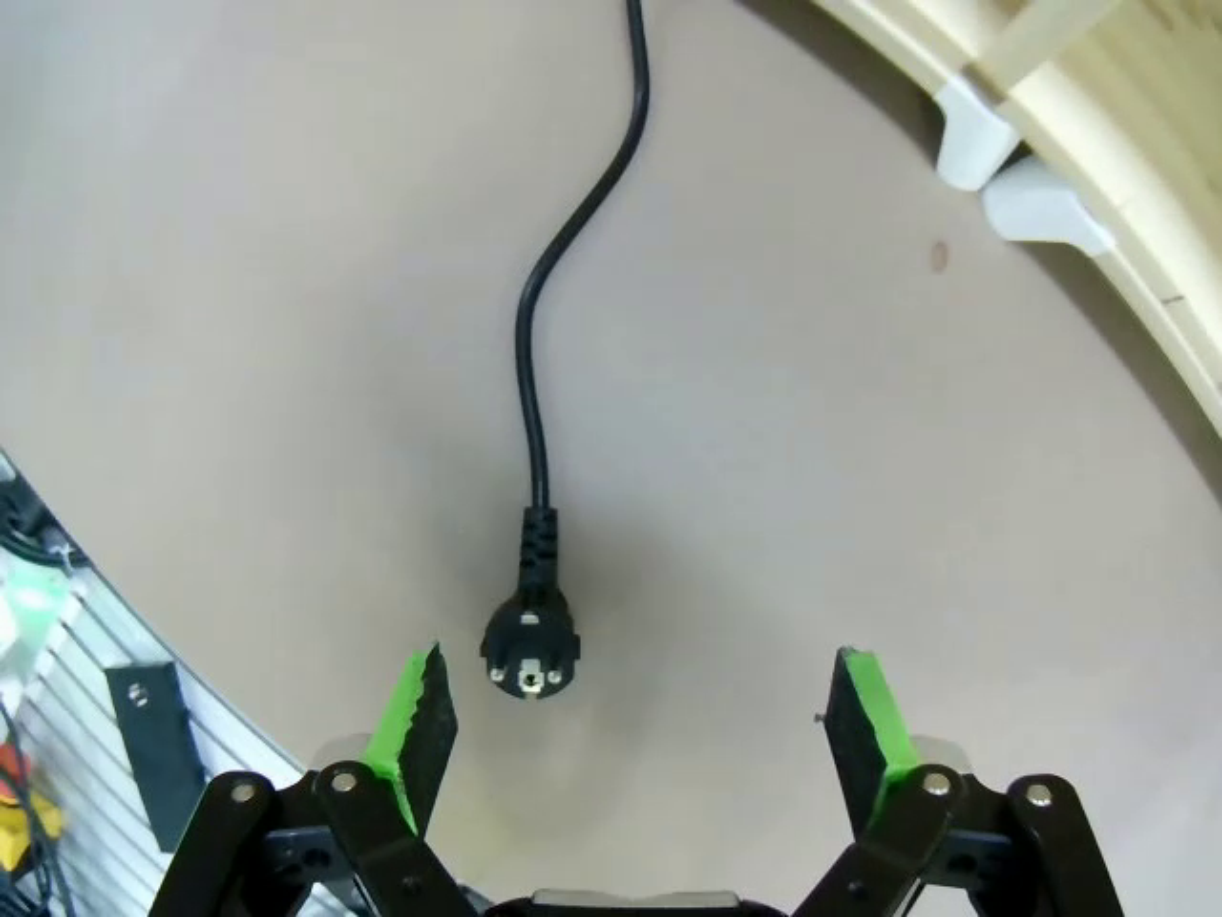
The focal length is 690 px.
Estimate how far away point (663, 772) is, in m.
0.275
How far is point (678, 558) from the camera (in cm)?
27.4
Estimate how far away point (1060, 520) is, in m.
0.286
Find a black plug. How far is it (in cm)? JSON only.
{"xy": [531, 644], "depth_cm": 23.6}
